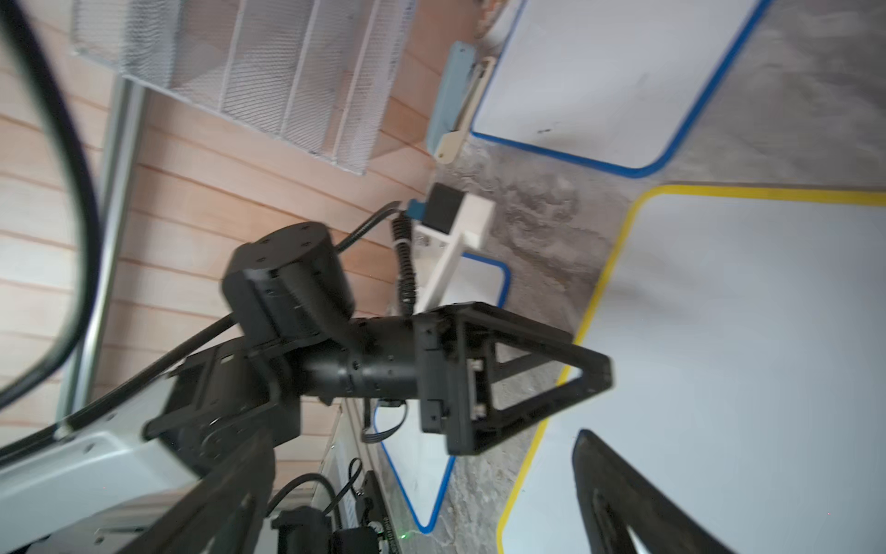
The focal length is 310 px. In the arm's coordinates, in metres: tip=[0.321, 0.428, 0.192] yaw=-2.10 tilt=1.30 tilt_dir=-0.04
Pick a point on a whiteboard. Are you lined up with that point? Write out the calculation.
Whiteboard: pixel (736, 316)
Where the gripper would land if it went straight down: (698, 465)
Offset right in the picture ≈ 0.045 m
Offset up in the picture ≈ 0.064 m
Picture right, in the arm's axes = (cos(yaw), sin(yaw)) = (cos(-2.10), sin(-2.10)) = (-0.505, -0.863)
Picture up, in the arm's axes = (-sin(yaw), cos(yaw)) = (0.863, -0.505)
Move = offset right × picture right + offset up × picture up = 0.045 × (-0.505, -0.863) + 0.064 × (0.863, -0.505) = (0.033, -0.071) m
New position = tip + move = (0.321, 0.428) + (0.033, -0.071) = (0.354, 0.357) m
Distance to move = √(0.033² + (-0.071)²) = 0.078 m
Lined up (within 0.02 m)? 0.078 ≥ 0.02, so no
